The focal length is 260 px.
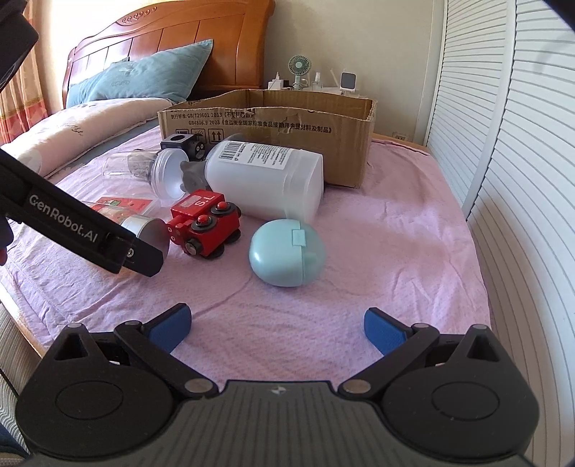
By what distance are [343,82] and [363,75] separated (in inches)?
9.32

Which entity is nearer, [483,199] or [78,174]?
[78,174]

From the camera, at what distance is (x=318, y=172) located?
0.609ft

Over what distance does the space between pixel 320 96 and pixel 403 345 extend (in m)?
0.46

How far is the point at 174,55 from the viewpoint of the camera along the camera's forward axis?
936 mm

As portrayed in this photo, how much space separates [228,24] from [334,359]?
141.4cm

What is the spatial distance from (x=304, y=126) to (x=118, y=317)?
226mm

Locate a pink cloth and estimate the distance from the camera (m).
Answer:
[377, 259], 0.192 m

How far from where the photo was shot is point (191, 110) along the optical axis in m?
0.26

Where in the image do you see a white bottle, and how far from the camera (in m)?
(266, 176), 0.179 m

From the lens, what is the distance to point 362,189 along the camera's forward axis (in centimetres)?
27.5

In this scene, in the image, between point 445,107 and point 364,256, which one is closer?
point 364,256

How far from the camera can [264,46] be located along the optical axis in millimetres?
1091

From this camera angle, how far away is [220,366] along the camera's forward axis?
0.13 meters

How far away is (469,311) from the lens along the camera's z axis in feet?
0.47

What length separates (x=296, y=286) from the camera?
0.17 metres

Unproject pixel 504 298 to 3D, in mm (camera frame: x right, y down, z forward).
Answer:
(394, 91, 335)

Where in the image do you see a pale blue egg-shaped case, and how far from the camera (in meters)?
[288, 253], 0.164 meters

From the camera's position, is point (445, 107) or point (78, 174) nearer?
point (78, 174)

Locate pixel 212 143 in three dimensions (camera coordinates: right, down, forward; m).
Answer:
(-0.075, -0.117, 0.283)
